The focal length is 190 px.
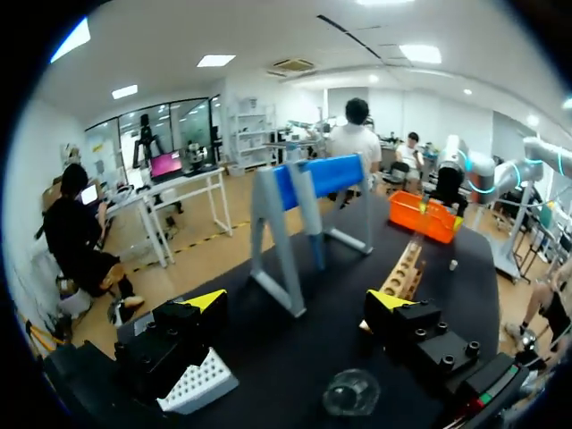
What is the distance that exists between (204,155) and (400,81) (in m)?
4.640

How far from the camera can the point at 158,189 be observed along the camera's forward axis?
1246mm

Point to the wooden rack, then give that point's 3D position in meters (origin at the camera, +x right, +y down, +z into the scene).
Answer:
(402, 269), at (0.218, 0.093, 0.335)

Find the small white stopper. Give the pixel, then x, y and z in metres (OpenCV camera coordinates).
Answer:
(453, 264), at (0.469, 0.122, 0.409)

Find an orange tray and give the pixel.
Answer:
[431, 214]

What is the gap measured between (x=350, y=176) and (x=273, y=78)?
5453 mm

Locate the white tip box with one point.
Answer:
(198, 385)

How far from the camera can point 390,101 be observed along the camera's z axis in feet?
13.078

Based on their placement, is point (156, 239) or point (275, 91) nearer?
point (156, 239)

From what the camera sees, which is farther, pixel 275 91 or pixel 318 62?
pixel 275 91

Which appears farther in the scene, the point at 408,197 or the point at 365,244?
the point at 408,197

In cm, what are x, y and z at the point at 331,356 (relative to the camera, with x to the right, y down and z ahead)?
(6.2, 22.9, 26.7)

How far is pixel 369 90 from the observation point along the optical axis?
421.5 cm

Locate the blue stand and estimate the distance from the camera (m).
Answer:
(308, 191), 0.280 m

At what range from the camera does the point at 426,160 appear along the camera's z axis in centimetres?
305.1

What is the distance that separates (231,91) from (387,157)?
158.40 inches

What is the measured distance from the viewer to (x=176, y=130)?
13.460 feet

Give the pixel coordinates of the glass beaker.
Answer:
[350,391]

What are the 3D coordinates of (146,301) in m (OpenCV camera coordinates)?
(-1.230, 0.641, 1.106)

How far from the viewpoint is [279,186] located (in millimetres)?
281

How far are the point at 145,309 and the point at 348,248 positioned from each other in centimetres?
155.8

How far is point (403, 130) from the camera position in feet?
13.500

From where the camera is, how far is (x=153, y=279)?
4.384 ft
